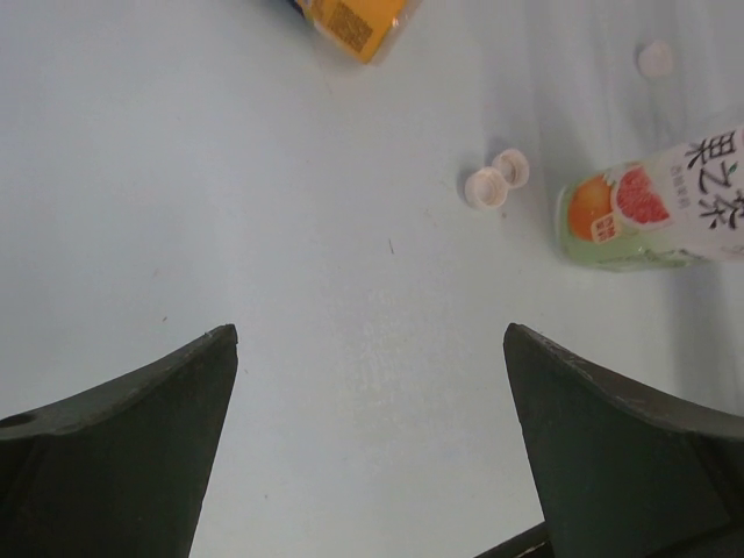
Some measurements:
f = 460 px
Judging by eye, the white cap @ (509,163) is 37.0cm from the camera.
The z-distance from the camera to the bottle @ (667,209) is 29.3cm.
Measured left/right from the fingertips, the white cap @ (509,163) sits 11.2cm right.
